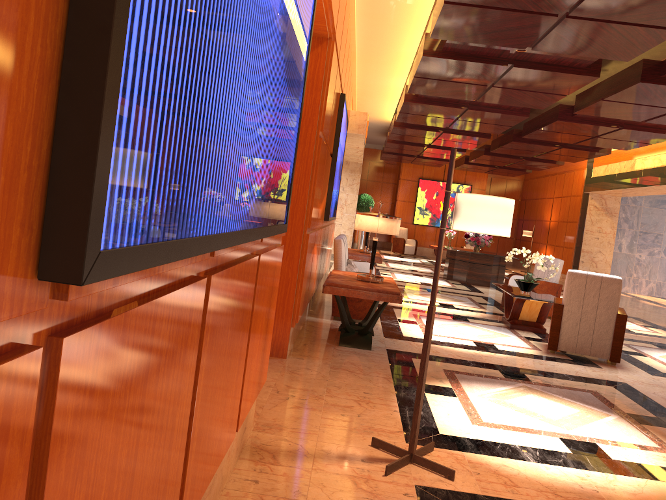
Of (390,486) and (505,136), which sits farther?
(505,136)

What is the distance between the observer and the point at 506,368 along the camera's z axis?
213 inches

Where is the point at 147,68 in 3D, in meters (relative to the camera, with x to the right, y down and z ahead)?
(-0.26, -0.23, 0.82)

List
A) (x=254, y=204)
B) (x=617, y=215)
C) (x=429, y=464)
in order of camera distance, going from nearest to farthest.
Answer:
(x=254, y=204), (x=429, y=464), (x=617, y=215)

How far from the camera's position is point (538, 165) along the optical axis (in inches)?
639

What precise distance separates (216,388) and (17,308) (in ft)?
4.15

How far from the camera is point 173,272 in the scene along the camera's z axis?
131cm

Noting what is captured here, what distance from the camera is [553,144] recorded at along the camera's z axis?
12711 millimetres

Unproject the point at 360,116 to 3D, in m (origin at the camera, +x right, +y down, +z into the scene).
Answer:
(0.52, -2.08, 10.81)

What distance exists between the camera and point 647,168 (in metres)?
13.5

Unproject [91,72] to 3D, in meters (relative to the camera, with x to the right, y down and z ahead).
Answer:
(-0.29, -0.18, 0.68)

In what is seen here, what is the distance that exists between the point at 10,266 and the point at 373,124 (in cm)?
1830

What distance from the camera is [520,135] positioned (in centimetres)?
1274

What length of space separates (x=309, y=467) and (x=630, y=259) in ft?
54.2

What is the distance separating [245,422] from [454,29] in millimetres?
4636

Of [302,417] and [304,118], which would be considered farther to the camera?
[304,118]

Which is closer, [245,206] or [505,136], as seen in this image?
[245,206]

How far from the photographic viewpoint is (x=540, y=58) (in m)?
6.86

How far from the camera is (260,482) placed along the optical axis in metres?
2.60

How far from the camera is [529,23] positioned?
5.54m

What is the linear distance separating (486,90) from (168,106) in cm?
819

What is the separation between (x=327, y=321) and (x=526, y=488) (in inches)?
148

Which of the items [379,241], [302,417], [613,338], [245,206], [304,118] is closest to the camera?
[245,206]
